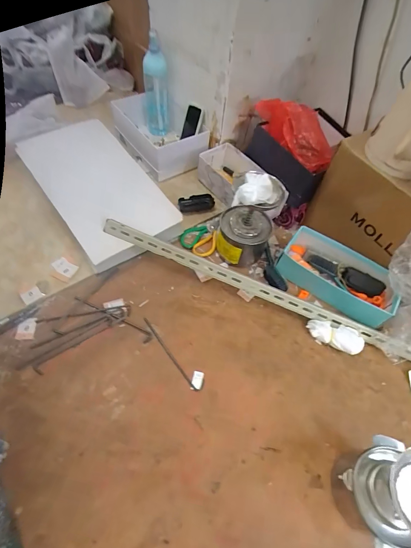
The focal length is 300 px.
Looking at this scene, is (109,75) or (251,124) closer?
(251,124)

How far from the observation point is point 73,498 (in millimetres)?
551

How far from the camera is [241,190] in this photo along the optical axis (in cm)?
63.5

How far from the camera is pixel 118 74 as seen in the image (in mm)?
1275

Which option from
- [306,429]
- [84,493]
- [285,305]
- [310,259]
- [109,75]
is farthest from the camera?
[109,75]

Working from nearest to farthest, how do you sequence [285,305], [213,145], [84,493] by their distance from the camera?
1. [84,493]
2. [285,305]
3. [213,145]

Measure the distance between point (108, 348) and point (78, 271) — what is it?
21.5cm

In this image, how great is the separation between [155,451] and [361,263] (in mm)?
668

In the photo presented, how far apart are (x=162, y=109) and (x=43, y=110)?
0.402 meters

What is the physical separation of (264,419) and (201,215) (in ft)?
1.900

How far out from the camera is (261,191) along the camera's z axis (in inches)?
26.71

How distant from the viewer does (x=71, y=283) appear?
0.761m

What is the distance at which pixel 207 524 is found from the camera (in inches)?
21.54

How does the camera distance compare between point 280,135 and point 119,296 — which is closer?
point 119,296

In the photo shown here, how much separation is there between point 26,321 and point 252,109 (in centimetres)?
88.2

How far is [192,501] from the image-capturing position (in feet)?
1.846

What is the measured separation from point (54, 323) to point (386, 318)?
79.0 cm

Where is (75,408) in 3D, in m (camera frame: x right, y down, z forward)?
(-0.274, 0.283, 0.634)

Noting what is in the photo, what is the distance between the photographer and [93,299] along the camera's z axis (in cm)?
75.0

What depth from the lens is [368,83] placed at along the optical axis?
973 millimetres

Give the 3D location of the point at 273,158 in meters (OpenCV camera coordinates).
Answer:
(0.206, -0.350, 0.916)

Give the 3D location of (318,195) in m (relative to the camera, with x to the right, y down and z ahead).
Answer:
(0.345, -0.239, 0.917)
